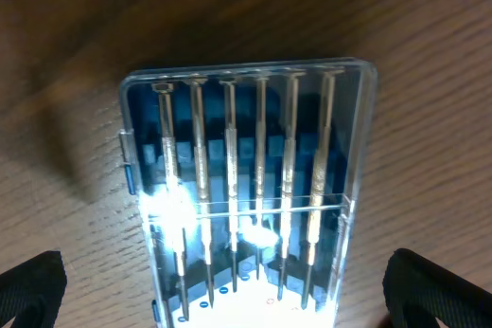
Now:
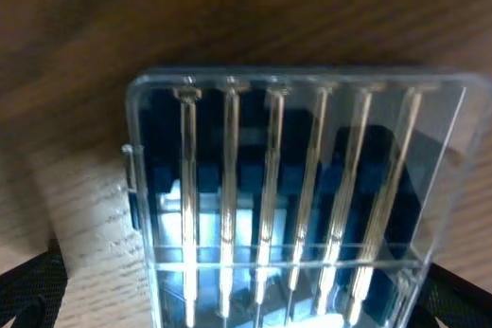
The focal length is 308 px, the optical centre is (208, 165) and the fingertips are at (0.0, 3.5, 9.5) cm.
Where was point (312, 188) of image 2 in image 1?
[264, 154]
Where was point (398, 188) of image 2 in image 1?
[329, 149]
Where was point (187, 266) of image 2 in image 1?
[173, 220]
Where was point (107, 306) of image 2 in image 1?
[113, 267]
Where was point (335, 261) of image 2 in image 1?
[289, 208]
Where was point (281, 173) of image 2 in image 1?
[238, 144]
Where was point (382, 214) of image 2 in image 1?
[320, 171]
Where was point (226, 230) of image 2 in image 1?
[202, 191]
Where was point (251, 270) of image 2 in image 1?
[222, 224]
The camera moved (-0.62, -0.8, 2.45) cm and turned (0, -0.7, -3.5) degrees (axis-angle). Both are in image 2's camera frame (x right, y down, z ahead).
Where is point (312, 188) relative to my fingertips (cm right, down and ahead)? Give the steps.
Same point in image 1: (264, 154)
Lens distortion: small
Without the rotation = (264, 154) rotated by (0, 0.7, 3.5) degrees = (268, 158)
Shift in x = 268 − 312 = -44 px
Pixels from centre = 268 − 208 = 60 px
Depth = (focal length × move right − pixels from centre × move ahead) ÷ shift = (308 × (-0.62) − 60 × 2.45) ÷ (-44) = (-190.96 − 147) ÷ (-44) = -337.96 ÷ (-44) = 7.7 cm
Right of the camera = (x − centre x) × depth ÷ focal length = (312 − 208) × 7.7 ÷ 308 = 2.6 cm
Down from the camera = (y − centre y) × depth ÷ focal length = (188 − 165) × 7.7 ÷ 308 = 0.6 cm
Offset = (right, down, depth) − fingertips = (2.6, 0.6, 7.7) − (0.0, 3.5, 9.5) = (2.6, -2.9, -1.8) cm
Between the fingers? no
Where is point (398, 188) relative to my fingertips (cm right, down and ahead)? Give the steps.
Same point in image 1: (329, 149)
Lens distortion: small
Without the rotation = (329, 149) rotated by (0, 0.7, 3.5) degrees = (334, 156)
Shift in x = 334 − 398 = -64 px
Pixels from centre = 334 − 208 = 126 px
Depth = (focal length × move right − pixels from centre × move ahead) ÷ shift = (308 × (-0.62) − 126 × 2.45) ÷ (-64) = (-190.96 − 308.7) ÷ (-64) = -499.66 ÷ (-64) = 7.8 cm
Right of the camera = (x − centre x) × depth ÷ focal length = (398 − 208) × 7.8 ÷ 308 = 4.8 cm
Down from the camera = (y − centre y) × depth ÷ focal length = (188 − 165) × 7.8 ÷ 308 = 0.6 cm
Offset = (right, down, depth) − fingertips = (4.8, 0.6, 7.8) − (0.0, 3.5, 9.5) = (4.8, -2.9, -1.7) cm
Between the fingers? no
